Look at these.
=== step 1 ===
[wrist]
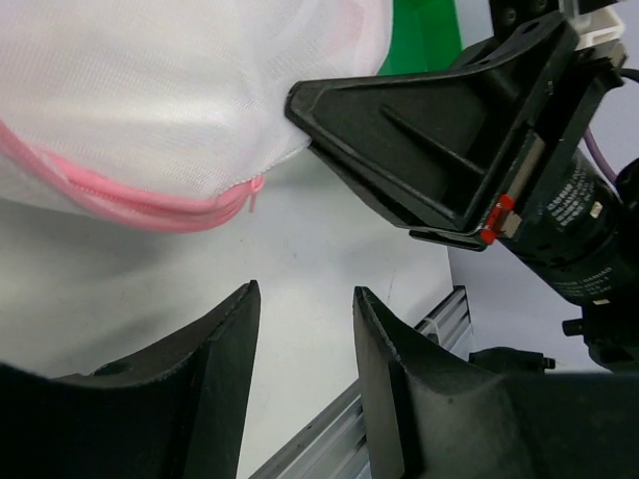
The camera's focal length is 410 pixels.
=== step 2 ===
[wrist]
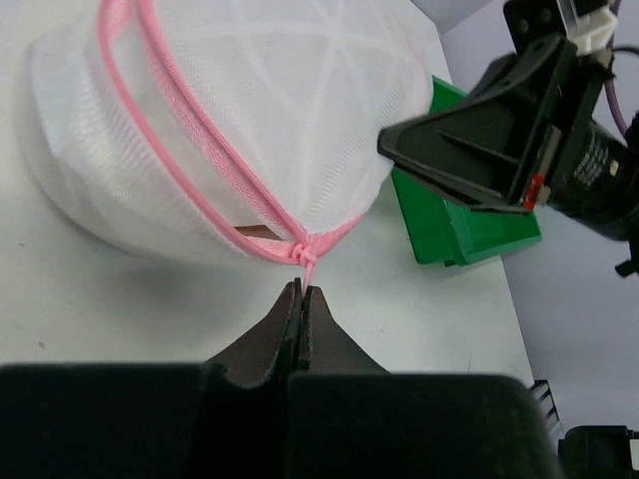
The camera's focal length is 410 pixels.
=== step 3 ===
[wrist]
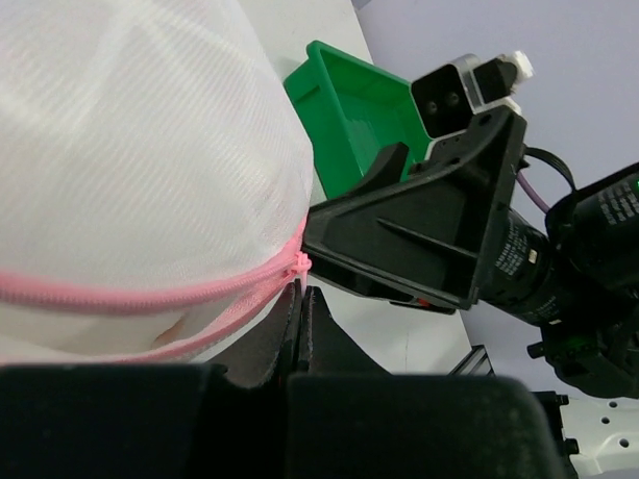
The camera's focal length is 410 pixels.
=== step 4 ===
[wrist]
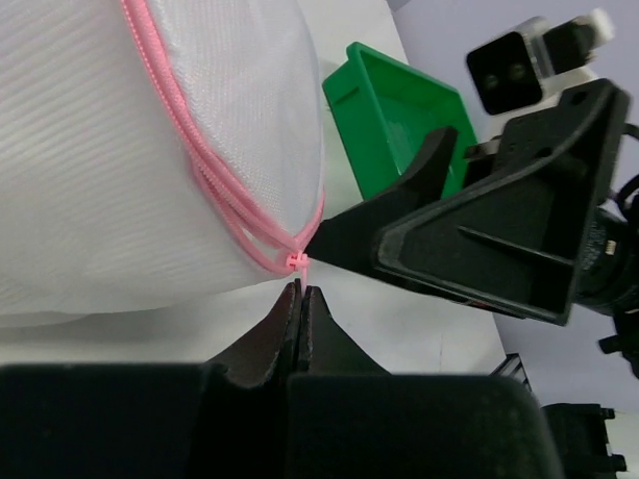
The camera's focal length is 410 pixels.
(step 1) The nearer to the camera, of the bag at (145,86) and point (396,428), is point (396,428).
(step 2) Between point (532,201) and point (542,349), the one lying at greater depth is point (542,349).
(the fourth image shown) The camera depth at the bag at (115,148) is 0.106 m.
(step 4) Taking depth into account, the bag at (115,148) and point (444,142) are 0.187 m apart.
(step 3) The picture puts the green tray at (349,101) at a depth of 0.605 m.
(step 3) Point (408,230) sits 0.177 m from the camera.
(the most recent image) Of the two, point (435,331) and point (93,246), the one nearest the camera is point (93,246).
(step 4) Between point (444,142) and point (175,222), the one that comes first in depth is point (175,222).
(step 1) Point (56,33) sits 0.093 m from the camera.
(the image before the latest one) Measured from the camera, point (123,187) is 0.121 m away.
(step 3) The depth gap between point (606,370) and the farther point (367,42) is 0.574 m.
